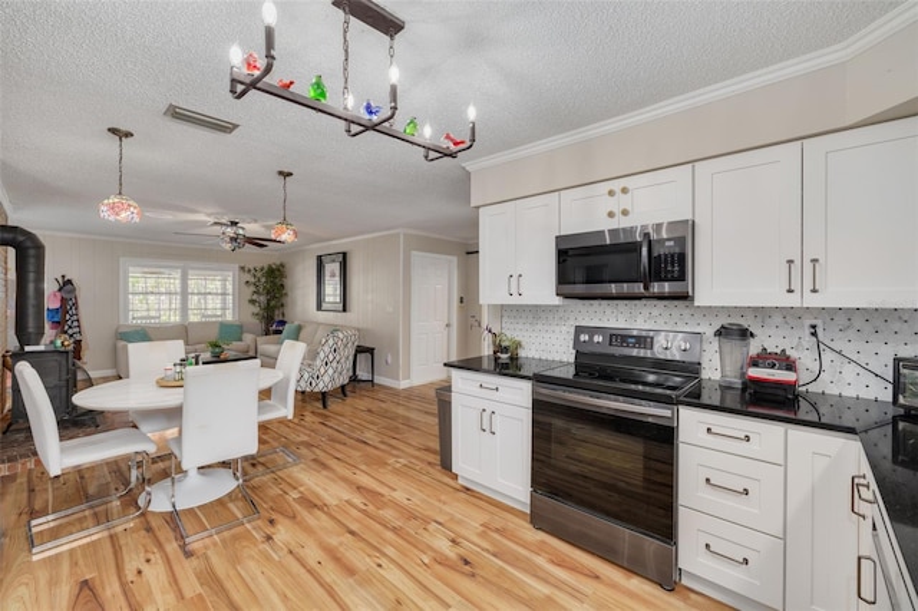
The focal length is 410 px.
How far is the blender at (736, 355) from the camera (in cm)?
217.6
